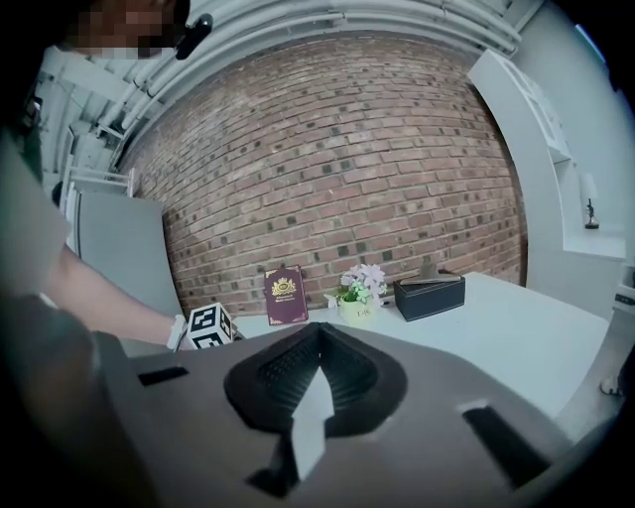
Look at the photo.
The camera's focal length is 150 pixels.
Query: What's the camera depth reading for the spot at pixel <427, 153>?
(A) 51.8cm
(B) 237.2cm
(C) 110.9cm
(D) 507.2cm
Result: (A) 51.8cm
Query: Seen from the camera, which is farther off, the spot at pixel <349, 158> or the spot at pixel <426, 299>?
(A) the spot at pixel <349, 158>
(B) the spot at pixel <426, 299>
Result: (A) the spot at pixel <349, 158>
Query: Give me the depth of the spot at pixel <339, 181>.
(A) 58.0cm
(B) 27.6cm
(C) 19.1cm
(D) 40.0cm
Result: (A) 58.0cm
Query: Tell me which of the spot at pixel <184, 264> and the spot at pixel <301, 161> sits nearer to the lens.
(A) the spot at pixel <184, 264>
(B) the spot at pixel <301, 161>
Result: (B) the spot at pixel <301, 161>
